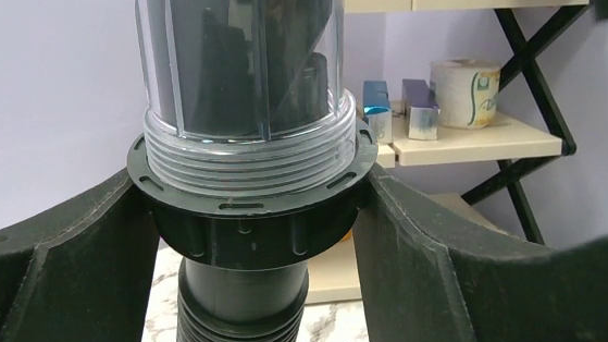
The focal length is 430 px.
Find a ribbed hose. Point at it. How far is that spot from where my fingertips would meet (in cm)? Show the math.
Where the fingertips would meet: pixel (257, 162), depth ≈ 14.9 cm
Ribbed hose: pixel (240, 316), depth ≈ 12.2 cm
Ahead = object depth - fingertip depth = 12.2 - 14.9 = -2.7 cm
Right of the fingertips ≈ -0.4 cm
Down from the fingertips ≈ 4.1 cm
Distance = √(ahead² + right² + down²) = √((-2.7)² + (-0.4)² + 4.1²) = 4.9 cm
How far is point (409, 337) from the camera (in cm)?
8.2
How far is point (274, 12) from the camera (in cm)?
9.0
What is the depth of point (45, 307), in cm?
6.9
